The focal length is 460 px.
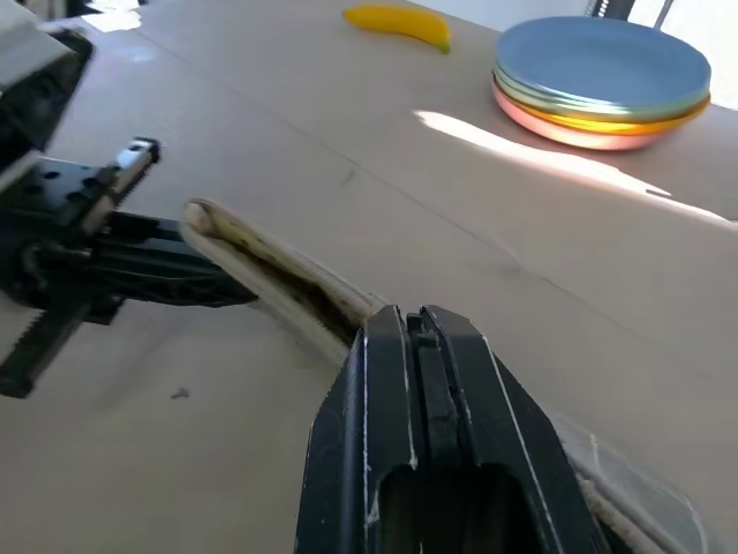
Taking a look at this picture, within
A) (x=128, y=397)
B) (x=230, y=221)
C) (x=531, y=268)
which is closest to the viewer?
(x=230, y=221)

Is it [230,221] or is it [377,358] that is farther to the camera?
[230,221]

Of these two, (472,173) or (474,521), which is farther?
(472,173)

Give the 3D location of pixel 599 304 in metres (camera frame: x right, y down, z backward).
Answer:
(0.146, 0.016, -0.278)

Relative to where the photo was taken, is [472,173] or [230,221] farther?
[472,173]

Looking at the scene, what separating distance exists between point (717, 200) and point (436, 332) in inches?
15.79

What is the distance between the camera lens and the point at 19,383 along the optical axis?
15.6cm

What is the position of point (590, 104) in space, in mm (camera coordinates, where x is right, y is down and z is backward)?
(187, -142, -367)

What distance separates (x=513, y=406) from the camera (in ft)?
0.21

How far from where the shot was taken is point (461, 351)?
73 mm

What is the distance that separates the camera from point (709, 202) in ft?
1.18

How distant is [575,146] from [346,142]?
0.659 feet

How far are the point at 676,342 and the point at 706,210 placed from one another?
156 millimetres

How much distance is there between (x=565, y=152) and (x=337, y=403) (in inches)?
15.85

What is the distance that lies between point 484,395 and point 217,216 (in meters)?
0.11

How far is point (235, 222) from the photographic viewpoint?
14.8cm

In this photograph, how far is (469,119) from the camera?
0.43 meters

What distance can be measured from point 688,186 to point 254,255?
1.273ft

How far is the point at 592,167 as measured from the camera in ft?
1.27

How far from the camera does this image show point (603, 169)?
0.39 meters

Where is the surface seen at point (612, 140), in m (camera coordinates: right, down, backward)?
(0.211, -0.116, -0.378)

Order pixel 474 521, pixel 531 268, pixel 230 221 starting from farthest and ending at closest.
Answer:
pixel 531 268 → pixel 230 221 → pixel 474 521

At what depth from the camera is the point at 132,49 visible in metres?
0.53
